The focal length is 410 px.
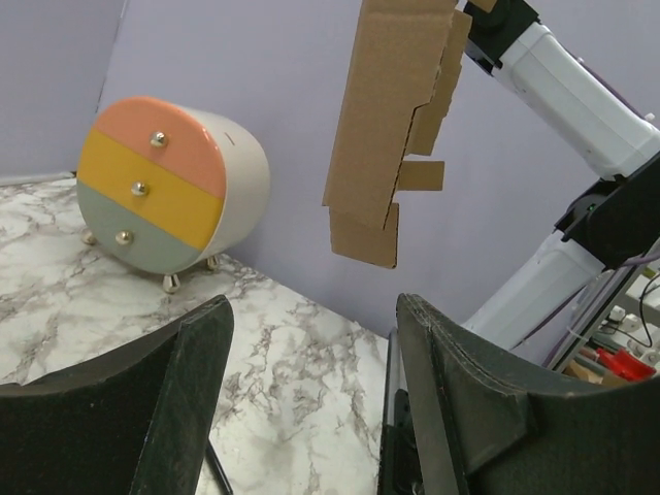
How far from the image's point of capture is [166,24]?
75.3 cm

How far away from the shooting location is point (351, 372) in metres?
0.644

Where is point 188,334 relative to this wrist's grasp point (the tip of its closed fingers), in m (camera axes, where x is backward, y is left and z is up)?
(0.046, 0.030, -0.002)

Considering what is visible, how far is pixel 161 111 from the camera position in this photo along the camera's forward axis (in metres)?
0.528

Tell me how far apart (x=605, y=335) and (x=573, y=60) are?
4.259 feet

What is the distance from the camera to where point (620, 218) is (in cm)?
40.3

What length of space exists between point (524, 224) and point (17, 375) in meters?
0.763

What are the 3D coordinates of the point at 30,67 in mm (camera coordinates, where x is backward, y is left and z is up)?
(-642, 487, 297)

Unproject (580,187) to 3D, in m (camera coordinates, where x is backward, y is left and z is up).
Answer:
(-0.704, -0.433, 0.116)

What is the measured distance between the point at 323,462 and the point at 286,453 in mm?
46

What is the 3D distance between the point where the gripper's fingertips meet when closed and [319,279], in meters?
0.691

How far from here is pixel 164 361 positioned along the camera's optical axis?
8.8 centimetres

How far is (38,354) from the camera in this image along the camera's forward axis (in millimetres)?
411

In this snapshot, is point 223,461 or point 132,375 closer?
point 132,375

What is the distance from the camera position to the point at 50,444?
0.178 ft

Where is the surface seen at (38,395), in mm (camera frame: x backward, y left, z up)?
(-57, 42, -20)

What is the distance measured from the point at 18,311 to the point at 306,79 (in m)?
0.567

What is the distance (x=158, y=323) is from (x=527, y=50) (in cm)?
53.9

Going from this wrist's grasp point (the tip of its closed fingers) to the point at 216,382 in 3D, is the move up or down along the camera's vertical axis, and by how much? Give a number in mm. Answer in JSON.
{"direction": "down", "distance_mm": 22}

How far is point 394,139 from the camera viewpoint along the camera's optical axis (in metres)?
0.124

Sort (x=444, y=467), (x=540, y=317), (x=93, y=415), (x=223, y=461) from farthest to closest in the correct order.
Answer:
(x=540, y=317) > (x=223, y=461) > (x=444, y=467) > (x=93, y=415)

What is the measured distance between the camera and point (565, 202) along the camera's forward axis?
716 millimetres

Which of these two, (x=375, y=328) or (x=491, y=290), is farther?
(x=375, y=328)

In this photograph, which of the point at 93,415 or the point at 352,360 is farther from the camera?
the point at 352,360

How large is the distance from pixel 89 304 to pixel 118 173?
18.3 cm

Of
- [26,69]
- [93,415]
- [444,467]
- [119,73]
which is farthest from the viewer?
[119,73]

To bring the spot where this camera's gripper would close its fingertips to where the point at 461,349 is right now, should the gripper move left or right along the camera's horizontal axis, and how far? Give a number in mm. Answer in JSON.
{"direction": "right", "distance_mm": 36}
